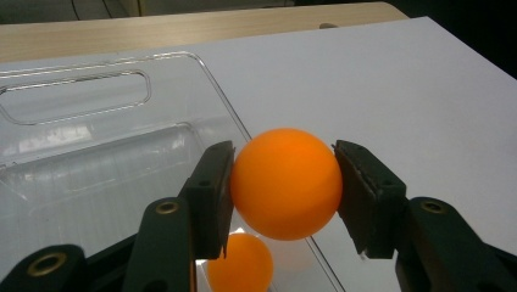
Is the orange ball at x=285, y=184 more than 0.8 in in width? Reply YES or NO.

YES

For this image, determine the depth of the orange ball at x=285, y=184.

Looks like 70 mm.

